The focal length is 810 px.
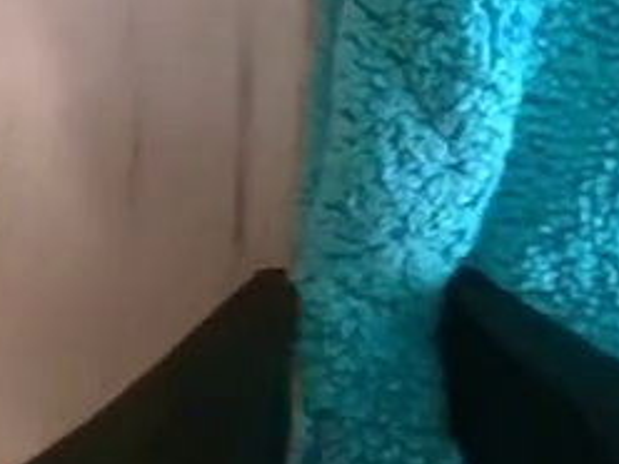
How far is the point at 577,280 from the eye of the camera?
10.7 cm

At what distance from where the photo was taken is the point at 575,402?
0.07 m

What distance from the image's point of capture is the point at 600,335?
0.352ft

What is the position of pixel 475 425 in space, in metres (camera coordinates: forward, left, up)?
(0.092, -0.018, -0.021)

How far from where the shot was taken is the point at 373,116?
0.327 feet

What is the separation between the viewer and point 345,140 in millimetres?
101

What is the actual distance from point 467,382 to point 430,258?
0.02 m

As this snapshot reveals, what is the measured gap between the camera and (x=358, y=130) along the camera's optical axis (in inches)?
3.95

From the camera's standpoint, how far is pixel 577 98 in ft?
0.35

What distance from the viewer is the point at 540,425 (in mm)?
76

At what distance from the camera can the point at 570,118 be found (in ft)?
0.35

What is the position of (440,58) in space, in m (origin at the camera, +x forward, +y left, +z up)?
(0.097, -0.016, 0.021)

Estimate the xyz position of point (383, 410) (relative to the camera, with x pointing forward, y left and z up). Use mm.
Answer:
(101, -9, -21)
